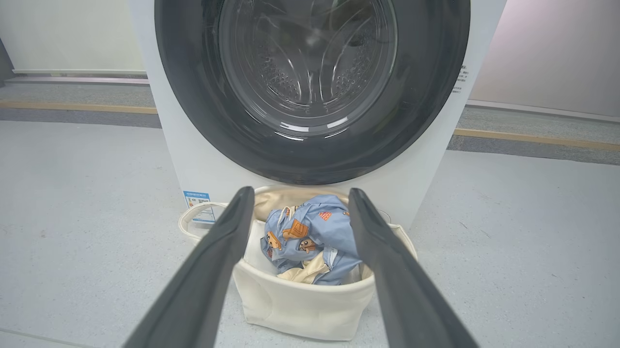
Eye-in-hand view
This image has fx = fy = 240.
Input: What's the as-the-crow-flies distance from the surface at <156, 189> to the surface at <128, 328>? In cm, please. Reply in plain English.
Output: Estimated: 50.7cm.
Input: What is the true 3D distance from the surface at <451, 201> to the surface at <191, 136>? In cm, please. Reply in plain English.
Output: I'd say 88.8cm.
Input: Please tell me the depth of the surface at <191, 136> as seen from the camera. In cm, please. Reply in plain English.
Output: 52.4cm or so.
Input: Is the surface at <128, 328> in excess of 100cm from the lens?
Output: No.
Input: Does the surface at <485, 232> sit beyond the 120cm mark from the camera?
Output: No.
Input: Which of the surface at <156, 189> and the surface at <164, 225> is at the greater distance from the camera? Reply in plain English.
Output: The surface at <156, 189>, by depth.
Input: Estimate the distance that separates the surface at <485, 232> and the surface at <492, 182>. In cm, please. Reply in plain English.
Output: Estimated: 34.1cm.
